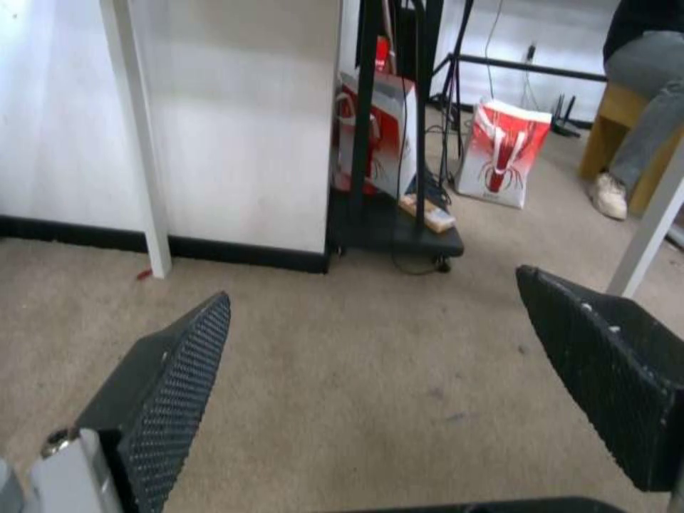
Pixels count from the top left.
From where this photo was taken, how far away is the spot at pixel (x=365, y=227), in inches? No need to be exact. 42 in.
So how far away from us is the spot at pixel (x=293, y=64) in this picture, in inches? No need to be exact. 31 in.
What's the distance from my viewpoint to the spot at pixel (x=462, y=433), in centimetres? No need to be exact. 68 cm.
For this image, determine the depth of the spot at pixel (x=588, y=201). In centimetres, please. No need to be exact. 168 cm.
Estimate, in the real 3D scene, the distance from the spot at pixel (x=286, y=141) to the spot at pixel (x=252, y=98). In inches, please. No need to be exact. 4 in.
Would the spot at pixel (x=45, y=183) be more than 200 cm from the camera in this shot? No.
